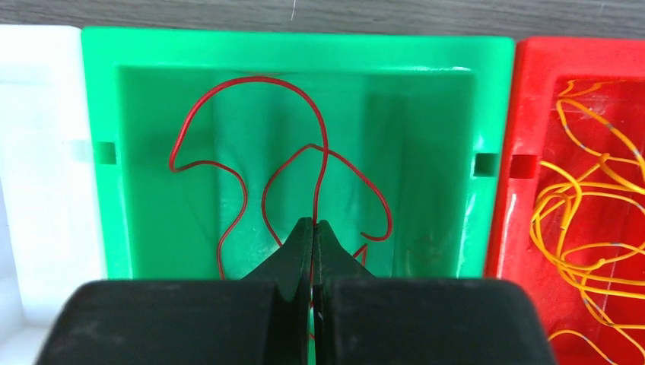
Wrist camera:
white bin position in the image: (38, 152)
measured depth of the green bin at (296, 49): 9.0 centimeters
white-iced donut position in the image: No white-iced donut in this image
